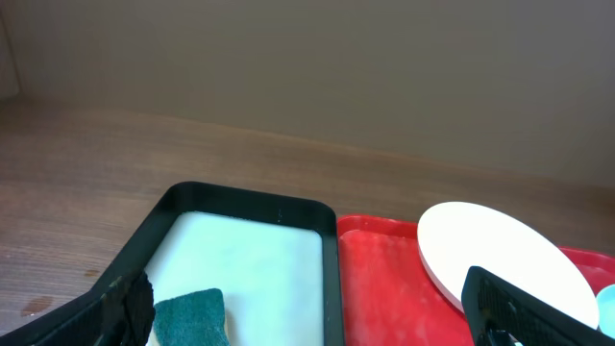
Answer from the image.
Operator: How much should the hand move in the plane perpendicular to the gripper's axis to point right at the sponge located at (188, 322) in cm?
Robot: Left 8.4 cm, down 12.0 cm
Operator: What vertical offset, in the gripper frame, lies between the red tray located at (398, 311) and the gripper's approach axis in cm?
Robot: Down 17.6 cm
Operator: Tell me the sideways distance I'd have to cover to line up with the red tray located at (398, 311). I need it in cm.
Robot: Right 8.6 cm
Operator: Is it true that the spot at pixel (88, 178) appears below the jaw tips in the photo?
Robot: No
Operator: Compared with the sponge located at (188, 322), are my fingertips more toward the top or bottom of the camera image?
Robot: Top
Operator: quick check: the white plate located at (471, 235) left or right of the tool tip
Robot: Right
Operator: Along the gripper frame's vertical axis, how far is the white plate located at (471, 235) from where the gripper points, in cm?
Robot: Down 17.6 cm
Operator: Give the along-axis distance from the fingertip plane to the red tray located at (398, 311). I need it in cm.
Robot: 13.7 cm
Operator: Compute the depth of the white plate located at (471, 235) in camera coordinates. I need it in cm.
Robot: 40.0 cm
